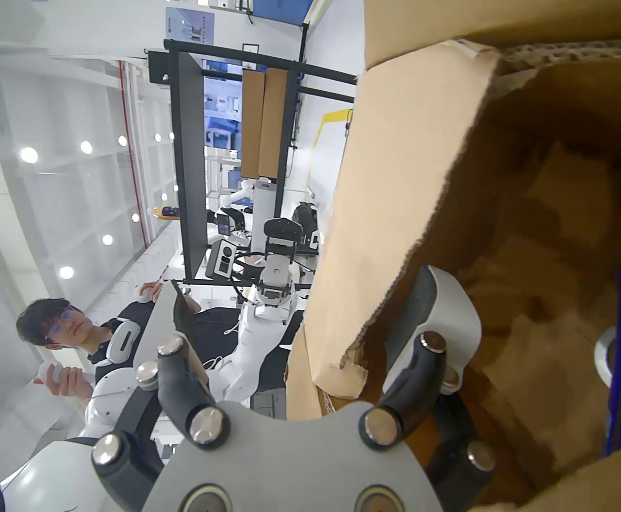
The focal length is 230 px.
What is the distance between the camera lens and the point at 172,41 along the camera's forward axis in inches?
21.75

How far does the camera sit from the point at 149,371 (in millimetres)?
77

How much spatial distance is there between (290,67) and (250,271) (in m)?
0.59

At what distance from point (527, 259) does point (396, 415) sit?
0.681 feet

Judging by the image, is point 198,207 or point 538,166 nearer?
point 538,166

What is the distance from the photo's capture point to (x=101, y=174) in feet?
13.77

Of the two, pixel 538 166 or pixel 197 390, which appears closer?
pixel 197 390

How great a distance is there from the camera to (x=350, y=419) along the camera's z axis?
6.2 centimetres

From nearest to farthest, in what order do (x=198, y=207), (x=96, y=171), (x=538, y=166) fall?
(x=538, y=166) < (x=198, y=207) < (x=96, y=171)

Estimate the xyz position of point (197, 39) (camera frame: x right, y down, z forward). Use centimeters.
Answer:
(-134.7, -268.3, 276.0)

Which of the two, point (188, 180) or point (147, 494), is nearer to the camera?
point (147, 494)

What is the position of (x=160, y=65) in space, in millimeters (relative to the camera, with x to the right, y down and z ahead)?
(-1817, -2371, 2789)

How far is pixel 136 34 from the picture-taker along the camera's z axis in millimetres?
2652

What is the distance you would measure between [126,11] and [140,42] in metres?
0.37

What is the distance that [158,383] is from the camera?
0.233 ft

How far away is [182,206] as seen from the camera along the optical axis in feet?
2.48

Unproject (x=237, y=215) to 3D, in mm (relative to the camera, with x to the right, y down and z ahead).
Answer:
(-560, -311, 1928)

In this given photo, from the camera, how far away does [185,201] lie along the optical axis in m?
0.75

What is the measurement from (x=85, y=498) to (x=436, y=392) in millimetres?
480

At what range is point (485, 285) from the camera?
0.724 feet

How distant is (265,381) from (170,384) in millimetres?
868

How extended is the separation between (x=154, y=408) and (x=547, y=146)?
0.29m

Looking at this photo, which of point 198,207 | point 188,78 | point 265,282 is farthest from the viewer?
point 198,207
